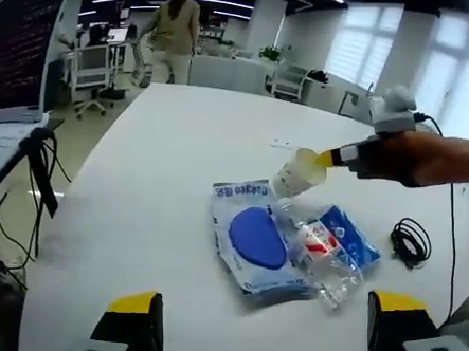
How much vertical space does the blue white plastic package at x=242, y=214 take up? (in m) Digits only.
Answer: 0.028
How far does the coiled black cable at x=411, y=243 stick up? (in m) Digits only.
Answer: 0.023
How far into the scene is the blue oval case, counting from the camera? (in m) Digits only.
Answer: 0.321
